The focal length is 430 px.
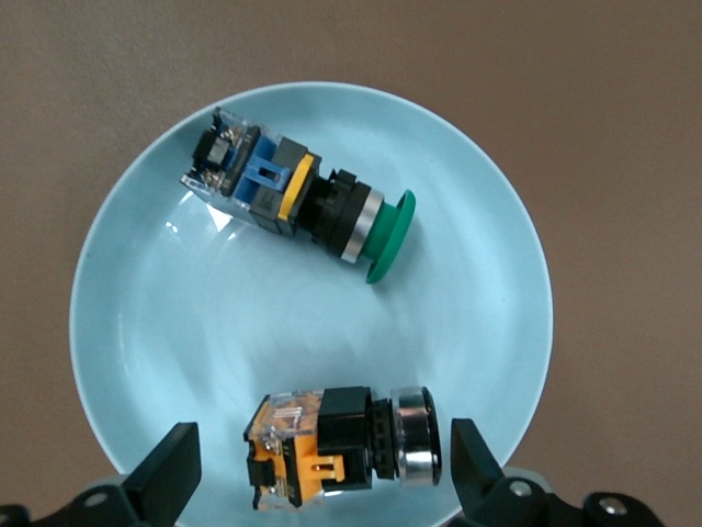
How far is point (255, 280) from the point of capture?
0.178 m

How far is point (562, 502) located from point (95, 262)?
16.9 centimetres

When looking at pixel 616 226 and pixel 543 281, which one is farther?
pixel 616 226

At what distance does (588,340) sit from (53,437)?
0.770ft

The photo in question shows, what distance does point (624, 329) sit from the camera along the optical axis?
0.646 feet

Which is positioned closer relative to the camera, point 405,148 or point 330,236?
point 330,236

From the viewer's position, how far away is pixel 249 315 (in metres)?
0.178

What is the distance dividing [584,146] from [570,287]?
66 mm

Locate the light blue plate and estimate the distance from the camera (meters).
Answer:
(163, 329), 0.173 meters

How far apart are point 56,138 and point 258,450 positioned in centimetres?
15.0

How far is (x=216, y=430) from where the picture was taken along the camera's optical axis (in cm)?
17.5

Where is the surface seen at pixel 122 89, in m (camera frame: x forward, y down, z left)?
(0.177, -0.075, 0.097)

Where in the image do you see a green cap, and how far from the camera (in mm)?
[387, 235], 155 mm

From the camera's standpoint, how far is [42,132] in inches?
6.82

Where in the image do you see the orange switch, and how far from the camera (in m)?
(333,447), 0.146 m

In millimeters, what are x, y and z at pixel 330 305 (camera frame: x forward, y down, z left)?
(181, 16, 10)

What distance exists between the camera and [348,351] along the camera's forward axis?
0.597ft

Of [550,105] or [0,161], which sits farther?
[550,105]

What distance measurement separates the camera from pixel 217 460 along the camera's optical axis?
17.4cm

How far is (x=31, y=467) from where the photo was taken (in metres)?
0.171
